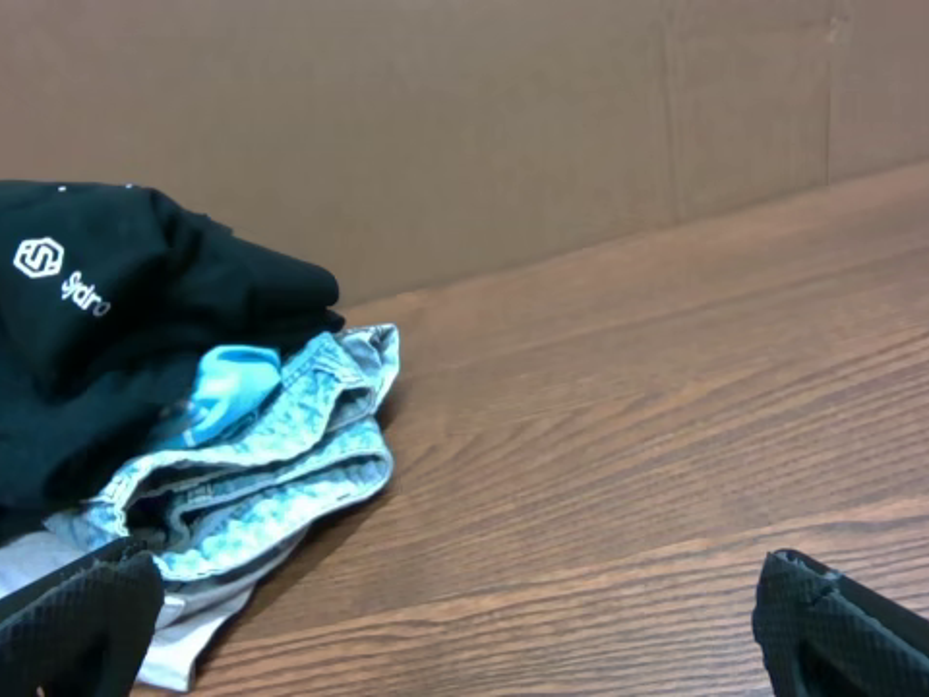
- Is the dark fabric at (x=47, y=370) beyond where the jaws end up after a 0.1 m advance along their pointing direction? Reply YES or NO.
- YES.
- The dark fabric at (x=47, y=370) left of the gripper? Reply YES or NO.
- YES.
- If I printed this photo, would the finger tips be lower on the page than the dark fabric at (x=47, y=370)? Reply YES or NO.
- YES.
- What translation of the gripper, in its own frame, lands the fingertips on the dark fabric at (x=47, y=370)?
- Left: 0.200 m, down: 0.070 m and forward: 0.196 m.
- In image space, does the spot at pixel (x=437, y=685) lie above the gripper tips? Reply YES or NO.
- NO.
